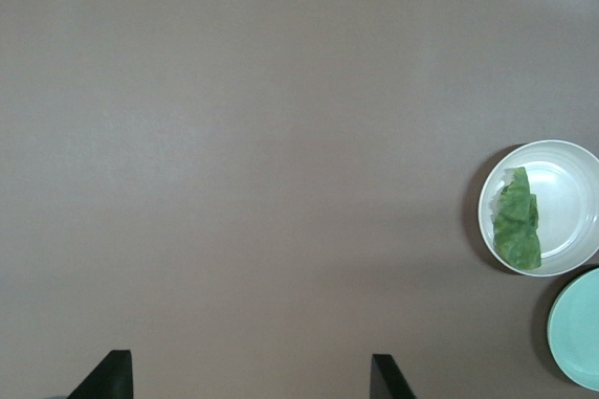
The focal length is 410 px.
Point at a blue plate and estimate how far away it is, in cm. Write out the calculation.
Location: (578, 328)
Endpoints: (578, 278), (578, 383)
Size in the image = 383 − 278 = 105 px
Actual size ≈ 16.1 cm
Distance = focal length × actual size ÷ size in the image = 410 × 16.1 ÷ 105 = 62.9 cm
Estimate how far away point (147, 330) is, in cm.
61.8
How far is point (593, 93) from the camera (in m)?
0.582
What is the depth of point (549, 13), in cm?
57.0
